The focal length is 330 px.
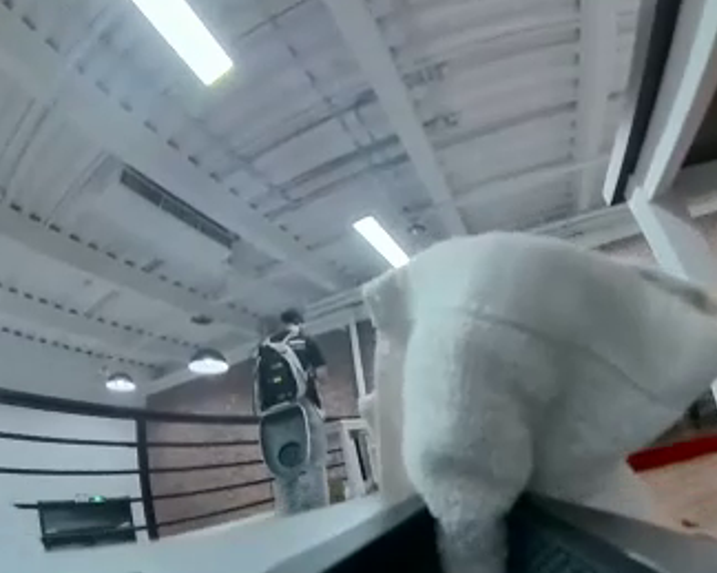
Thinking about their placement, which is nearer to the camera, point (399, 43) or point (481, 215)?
point (399, 43)

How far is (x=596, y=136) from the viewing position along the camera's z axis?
249.6 centimetres

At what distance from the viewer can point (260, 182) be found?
11.013 ft

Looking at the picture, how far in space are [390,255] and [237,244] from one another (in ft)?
6.249

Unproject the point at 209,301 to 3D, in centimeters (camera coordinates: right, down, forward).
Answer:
(-225.9, 20.4, 519.5)

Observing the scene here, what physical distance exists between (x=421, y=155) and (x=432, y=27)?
1.018 meters

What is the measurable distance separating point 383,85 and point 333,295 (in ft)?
10.813

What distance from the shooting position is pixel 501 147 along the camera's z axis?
307.4 cm

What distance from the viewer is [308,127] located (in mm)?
2836

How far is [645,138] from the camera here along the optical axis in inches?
10.54

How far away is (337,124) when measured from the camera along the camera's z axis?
282.8 centimetres

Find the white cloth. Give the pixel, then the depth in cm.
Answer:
(534, 344), 7.1 cm

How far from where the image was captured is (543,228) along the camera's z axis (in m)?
3.754

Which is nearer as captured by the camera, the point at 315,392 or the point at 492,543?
the point at 492,543

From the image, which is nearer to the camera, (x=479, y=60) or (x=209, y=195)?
(x=479, y=60)

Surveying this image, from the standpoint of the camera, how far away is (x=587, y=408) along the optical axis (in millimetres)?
67

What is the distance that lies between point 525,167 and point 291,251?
9.388 feet

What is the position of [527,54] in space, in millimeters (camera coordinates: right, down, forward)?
(1187, -1908, 2154)
